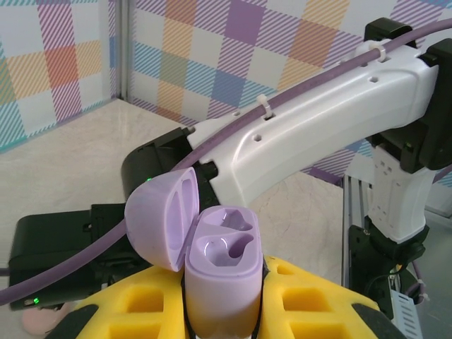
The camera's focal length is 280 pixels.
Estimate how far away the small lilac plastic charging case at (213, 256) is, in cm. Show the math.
Actual size ≈ 4.6 cm
Edge pixels: (156, 177), (257, 317)
Size in pixels = sqrt((257 - 156)^2 + (317 - 177)^2) = 173 px
Distance from the camera = focal length * actual size / size in pixels = 280 * 4.6 / 173 = 7.4 cm
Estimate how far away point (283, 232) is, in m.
0.56
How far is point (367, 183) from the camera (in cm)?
77.7
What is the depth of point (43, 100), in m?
0.65
